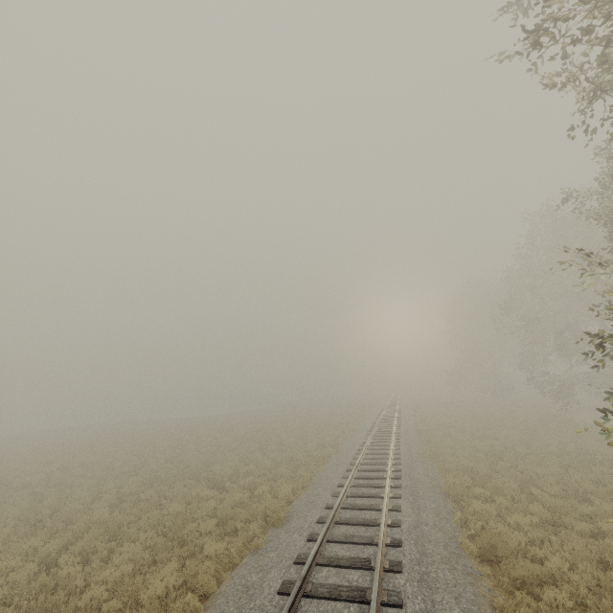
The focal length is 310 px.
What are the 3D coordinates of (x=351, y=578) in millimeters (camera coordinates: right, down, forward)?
(967, 5897, 6656)

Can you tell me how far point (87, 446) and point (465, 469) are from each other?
3233 cm

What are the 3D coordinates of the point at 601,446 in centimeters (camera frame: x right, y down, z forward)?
(1542, 735, 1605)

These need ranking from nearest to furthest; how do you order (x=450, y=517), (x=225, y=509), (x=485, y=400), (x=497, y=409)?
(x=450, y=517)
(x=225, y=509)
(x=497, y=409)
(x=485, y=400)

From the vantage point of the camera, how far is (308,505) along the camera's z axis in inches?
440

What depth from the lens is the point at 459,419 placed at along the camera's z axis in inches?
1184

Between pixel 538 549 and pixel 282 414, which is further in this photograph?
pixel 282 414

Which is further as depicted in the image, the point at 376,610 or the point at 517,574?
the point at 517,574

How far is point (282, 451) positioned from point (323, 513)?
12471 millimetres

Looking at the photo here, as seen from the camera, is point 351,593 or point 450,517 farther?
point 450,517

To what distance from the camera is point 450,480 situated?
11.9m

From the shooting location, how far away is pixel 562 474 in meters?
13.2

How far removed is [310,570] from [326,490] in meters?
5.62

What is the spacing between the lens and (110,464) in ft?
71.4

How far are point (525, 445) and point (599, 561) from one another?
42.8 ft

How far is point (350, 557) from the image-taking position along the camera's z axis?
7.32m

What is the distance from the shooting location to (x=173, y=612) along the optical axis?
618 cm

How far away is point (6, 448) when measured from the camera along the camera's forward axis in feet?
98.8

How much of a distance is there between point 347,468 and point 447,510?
5453 mm

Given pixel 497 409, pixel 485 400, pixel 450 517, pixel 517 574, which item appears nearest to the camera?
pixel 517 574
